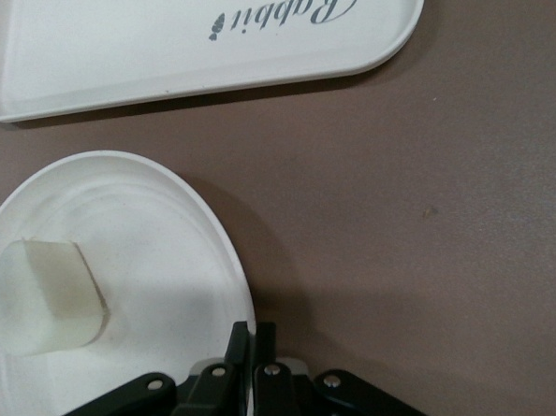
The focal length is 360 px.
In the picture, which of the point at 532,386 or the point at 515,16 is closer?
the point at 532,386

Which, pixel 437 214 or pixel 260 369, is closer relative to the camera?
pixel 260 369

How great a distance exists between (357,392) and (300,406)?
1.7 cm

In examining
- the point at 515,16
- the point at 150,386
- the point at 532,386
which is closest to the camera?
the point at 150,386

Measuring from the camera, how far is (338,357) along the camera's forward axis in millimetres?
157

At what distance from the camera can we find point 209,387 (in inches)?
4.26

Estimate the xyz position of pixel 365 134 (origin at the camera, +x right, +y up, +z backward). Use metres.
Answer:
(0.041, 0.035, -0.170)

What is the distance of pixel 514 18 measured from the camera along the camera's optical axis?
0.514 feet

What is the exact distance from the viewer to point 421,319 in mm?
149

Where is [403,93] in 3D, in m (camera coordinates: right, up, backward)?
(0.058, 0.053, -0.167)

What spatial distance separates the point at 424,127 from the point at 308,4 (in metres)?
0.088

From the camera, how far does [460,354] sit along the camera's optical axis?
143 millimetres

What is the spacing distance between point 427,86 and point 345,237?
7.8 centimetres

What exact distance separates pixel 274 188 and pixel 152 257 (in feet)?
0.244

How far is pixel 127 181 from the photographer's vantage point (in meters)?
0.190

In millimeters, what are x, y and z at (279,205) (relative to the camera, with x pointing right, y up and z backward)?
(1, 1, -178)

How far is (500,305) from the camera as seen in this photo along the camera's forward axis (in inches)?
5.55

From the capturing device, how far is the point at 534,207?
0.468 ft

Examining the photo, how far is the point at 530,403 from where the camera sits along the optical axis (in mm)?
133

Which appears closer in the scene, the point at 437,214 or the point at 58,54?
the point at 437,214

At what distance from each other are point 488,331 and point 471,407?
0.030 m

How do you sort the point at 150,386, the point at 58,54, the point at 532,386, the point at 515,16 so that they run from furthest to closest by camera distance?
the point at 58,54
the point at 515,16
the point at 532,386
the point at 150,386

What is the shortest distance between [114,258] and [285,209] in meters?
0.099
